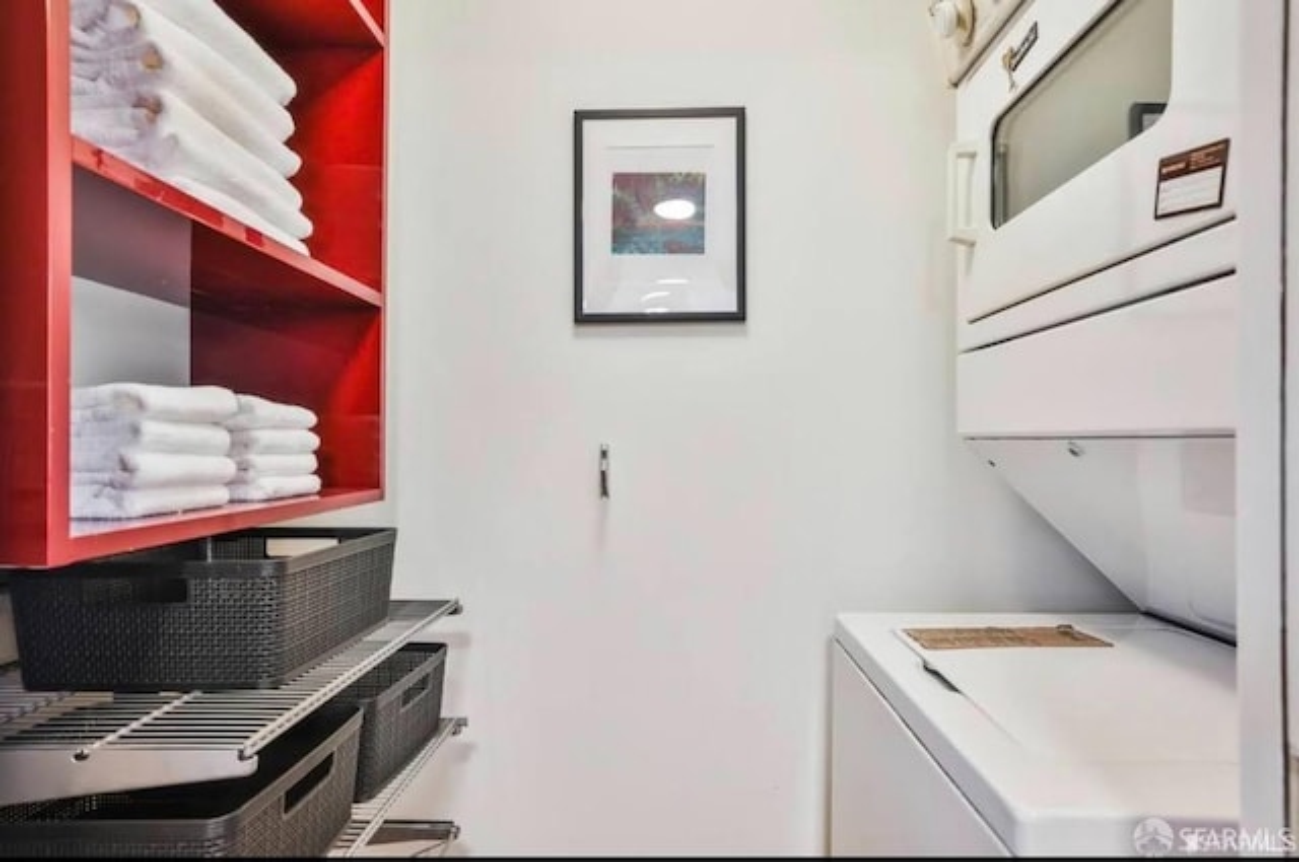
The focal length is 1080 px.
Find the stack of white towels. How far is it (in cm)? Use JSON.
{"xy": [183, 449], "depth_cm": 123.4}
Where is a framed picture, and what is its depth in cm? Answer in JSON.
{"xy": [658, 216], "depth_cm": 207.0}
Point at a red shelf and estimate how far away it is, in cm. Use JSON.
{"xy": [199, 522], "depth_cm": 120.7}
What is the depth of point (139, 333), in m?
1.525
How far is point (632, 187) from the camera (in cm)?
206.7
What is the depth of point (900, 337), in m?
2.062
